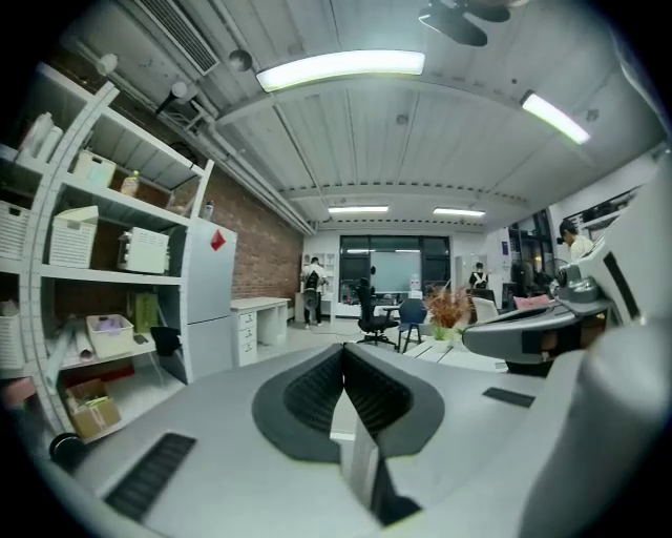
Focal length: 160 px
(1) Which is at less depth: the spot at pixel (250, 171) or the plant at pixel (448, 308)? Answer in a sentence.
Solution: The plant at pixel (448, 308) is nearer the lens.
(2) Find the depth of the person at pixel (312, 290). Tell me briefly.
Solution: Approximately 3.32 meters.
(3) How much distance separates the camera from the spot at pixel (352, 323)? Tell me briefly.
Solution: Around 3.83 meters.
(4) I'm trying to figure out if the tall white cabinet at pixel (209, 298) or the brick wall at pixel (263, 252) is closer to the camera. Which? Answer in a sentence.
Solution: The nearer one is the tall white cabinet.
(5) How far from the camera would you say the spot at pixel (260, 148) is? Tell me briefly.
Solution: About 1.80 meters from the camera.
